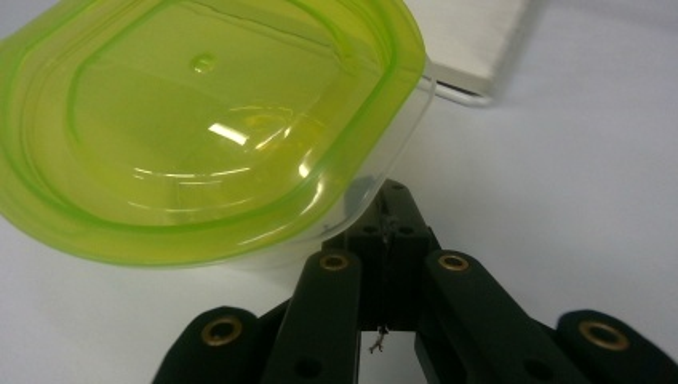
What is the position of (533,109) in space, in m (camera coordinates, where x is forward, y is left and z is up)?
(0.148, -0.083, 0.035)

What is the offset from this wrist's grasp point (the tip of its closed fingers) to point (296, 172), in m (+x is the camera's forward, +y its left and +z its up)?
(0.008, 0.023, 0.013)

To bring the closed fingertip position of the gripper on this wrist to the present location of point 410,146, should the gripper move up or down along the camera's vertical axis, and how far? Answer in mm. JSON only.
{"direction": "up", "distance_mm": 24}

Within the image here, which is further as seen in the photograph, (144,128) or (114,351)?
(144,128)

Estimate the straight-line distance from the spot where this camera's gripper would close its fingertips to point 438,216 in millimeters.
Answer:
32

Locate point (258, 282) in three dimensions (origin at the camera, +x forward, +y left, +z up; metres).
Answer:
(0.101, 0.023, -0.026)

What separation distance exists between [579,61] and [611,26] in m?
0.030

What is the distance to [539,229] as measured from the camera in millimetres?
123

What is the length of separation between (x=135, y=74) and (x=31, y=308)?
10.7 centimetres

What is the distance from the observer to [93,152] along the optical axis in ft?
0.450

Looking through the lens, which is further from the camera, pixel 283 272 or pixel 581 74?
pixel 581 74

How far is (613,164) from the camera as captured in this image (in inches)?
5.26

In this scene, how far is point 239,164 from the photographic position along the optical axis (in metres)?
0.125

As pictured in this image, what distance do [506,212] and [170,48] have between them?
173 mm

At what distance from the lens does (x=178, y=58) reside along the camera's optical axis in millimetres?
170

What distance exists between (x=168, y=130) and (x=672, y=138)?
0.664 feet

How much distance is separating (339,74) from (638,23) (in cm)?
14.6

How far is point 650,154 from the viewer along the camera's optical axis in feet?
0.441

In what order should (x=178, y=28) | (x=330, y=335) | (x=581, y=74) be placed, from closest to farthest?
(x=330, y=335)
(x=581, y=74)
(x=178, y=28)

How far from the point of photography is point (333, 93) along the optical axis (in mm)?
147

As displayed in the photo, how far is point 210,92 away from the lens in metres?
0.158

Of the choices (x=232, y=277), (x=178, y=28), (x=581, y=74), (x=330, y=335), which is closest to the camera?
(x=330, y=335)

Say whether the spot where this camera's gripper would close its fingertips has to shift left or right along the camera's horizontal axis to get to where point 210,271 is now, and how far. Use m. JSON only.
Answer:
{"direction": "left", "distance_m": 0.047}

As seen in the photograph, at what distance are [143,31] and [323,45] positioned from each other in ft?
0.320

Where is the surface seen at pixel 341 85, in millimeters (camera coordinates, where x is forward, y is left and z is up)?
(150, -1, 46)

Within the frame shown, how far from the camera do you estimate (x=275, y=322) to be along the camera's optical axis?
0.065 meters
